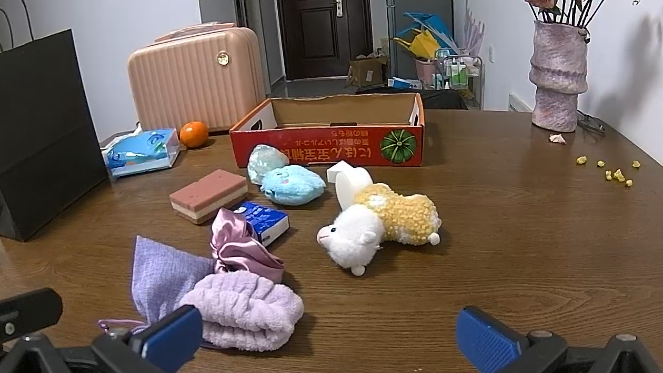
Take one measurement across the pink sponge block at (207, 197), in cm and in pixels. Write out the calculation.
Physical size ≈ 11.2 cm
Edge pixels: (178, 213), (244, 177)
Size in the image = √((244 − 178)² + (213 − 177)²) = 75 px
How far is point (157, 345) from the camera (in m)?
0.099
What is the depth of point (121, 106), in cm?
311.0
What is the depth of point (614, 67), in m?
0.733
